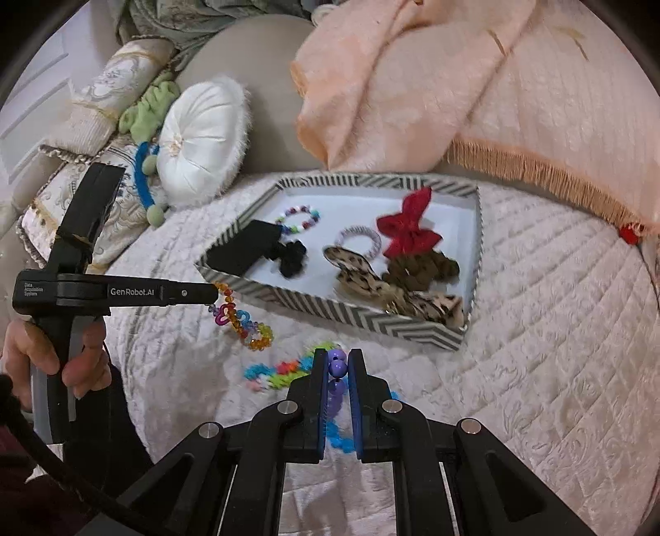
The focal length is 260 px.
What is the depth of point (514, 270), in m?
0.221
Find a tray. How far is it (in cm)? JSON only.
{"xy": [347, 200], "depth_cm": 37.4}
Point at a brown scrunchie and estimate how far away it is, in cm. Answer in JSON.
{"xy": [411, 272], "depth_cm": 22.3}
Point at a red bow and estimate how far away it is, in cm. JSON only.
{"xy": [402, 227], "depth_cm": 27.3}
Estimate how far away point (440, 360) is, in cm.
18.7
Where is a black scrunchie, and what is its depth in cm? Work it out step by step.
Position in the image: (289, 254)
Edge pixels: (279, 265), (302, 244)
Size in the image = sqrt((302 - 279)^2 + (265 - 244)^2) = 31 px
Real size: about 3.6 cm
Distance from the camera = focal length * real size / size in the image = 260 * 3.6 / 31 = 30.2 cm
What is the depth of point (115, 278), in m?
0.108
